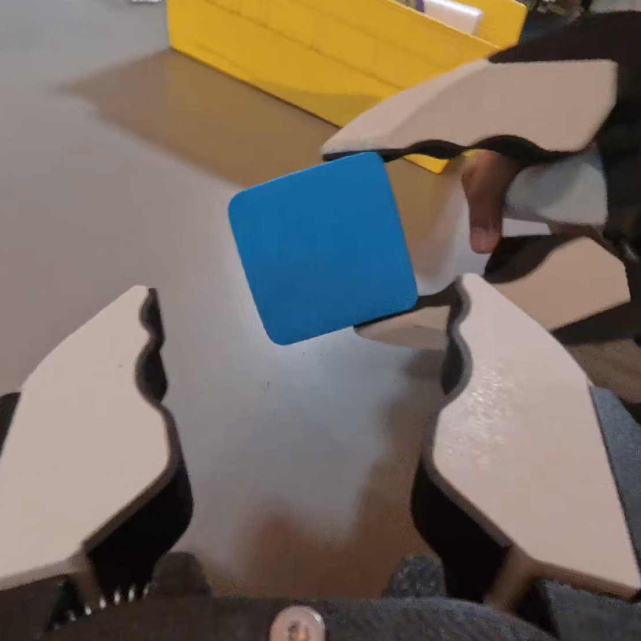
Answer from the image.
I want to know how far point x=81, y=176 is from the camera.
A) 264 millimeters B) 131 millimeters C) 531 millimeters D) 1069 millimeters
A) 264 millimeters
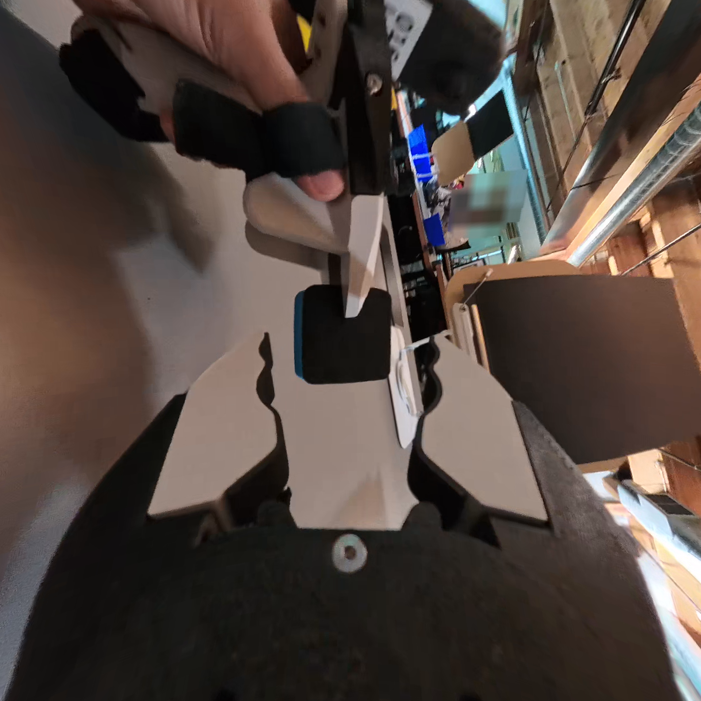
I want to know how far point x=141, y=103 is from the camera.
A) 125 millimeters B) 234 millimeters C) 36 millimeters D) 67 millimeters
A) 125 millimeters
